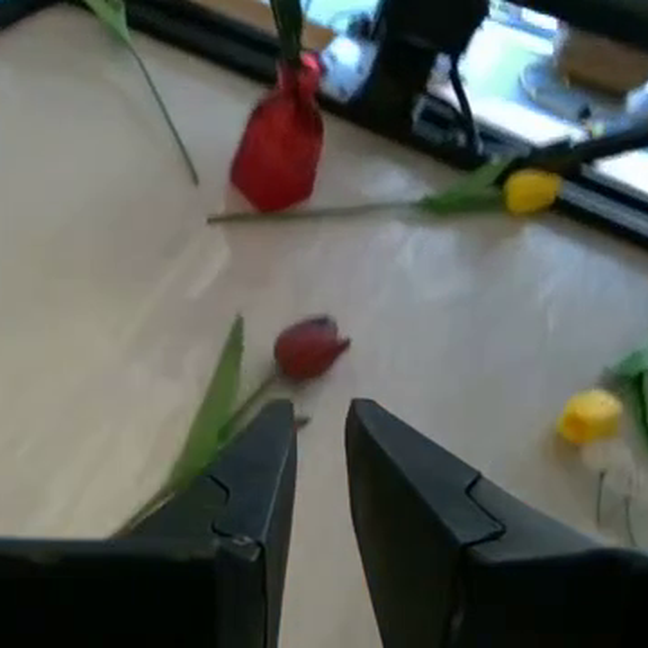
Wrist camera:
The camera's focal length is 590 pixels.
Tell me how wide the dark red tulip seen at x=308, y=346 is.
4.7 cm
